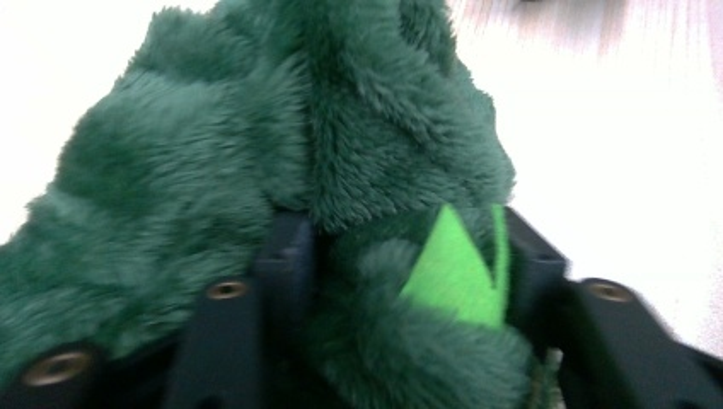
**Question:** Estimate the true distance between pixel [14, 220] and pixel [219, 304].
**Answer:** 12.3 centimeters.

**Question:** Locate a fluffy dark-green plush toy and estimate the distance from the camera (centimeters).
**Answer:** [282, 154], 8.6 centimeters

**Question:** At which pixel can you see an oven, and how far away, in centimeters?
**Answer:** No oven in view.

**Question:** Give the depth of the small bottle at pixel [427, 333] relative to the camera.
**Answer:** No small bottle in view.

